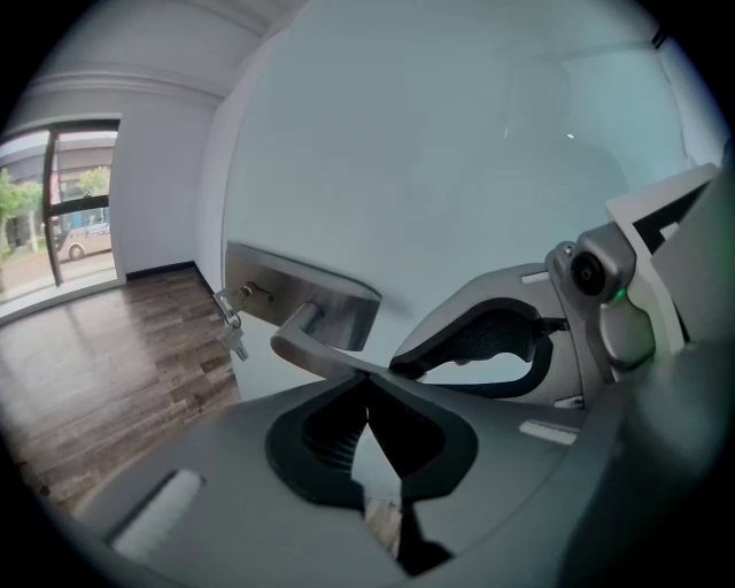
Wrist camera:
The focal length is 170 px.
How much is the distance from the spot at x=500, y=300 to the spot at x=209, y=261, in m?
roughly 2.062 m

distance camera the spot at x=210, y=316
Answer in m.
That's 1.228 m.

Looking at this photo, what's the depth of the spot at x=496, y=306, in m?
Depth: 0.067 m.

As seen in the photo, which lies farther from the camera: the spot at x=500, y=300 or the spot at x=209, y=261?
The spot at x=209, y=261, it's more distant.

